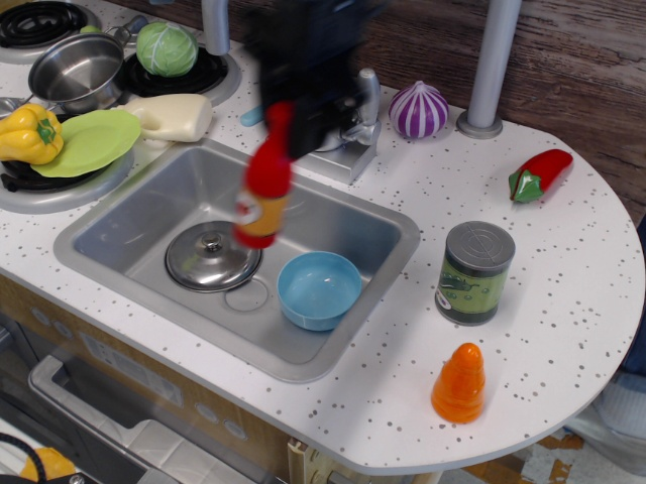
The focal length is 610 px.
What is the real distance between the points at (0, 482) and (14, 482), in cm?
0.6
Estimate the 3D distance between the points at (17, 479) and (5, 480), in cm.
0.5
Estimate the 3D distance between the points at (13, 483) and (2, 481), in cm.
0.5
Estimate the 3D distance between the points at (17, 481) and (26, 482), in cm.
0.4
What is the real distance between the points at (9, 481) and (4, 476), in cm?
0.4
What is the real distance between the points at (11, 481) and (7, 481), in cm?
0.2
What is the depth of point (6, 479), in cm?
25.7
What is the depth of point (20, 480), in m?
0.26
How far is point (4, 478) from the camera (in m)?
0.26
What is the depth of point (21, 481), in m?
0.26
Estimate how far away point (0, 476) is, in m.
0.26
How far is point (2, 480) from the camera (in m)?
0.26
